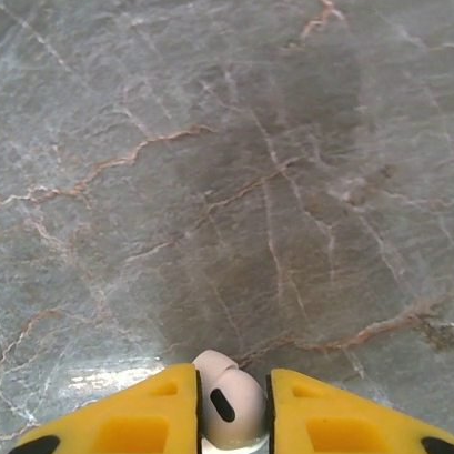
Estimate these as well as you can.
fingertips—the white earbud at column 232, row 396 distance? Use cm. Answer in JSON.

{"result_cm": 0.8}

